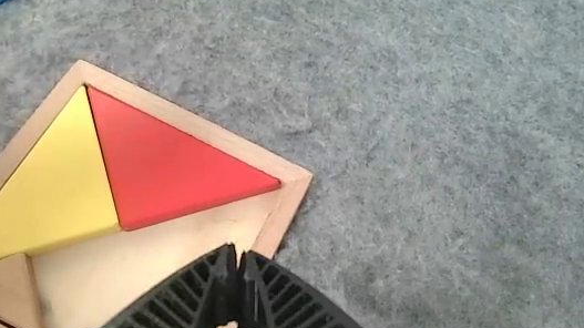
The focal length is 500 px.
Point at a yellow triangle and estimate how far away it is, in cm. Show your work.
Position in the image: (54, 204)
Opposite edges: (9, 179), (85, 238)
Size in pixels = sqrt((85 - 9)**2 + (238 - 179)**2) = 96 px
Real size ~ 4.0 cm
Depth = focal length * real size / size in pixels = 500 * 4.0 / 96 = 20.8 cm
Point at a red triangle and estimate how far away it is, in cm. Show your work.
Position in the image: (165, 174)
Opposite edges: (138, 227), (185, 133)
Size in pixels = sqrt((185 - 138)**2 + (227 - 133)**2) = 105 px
Real size ~ 4.6 cm
Depth = focal length * real size / size in pixels = 500 * 4.6 / 105 = 21.9 cm
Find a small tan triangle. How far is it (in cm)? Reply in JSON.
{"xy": [0, 287], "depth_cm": 19.0}
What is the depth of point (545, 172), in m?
0.24
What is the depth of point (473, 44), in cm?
26.5
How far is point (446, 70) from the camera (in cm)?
25.8
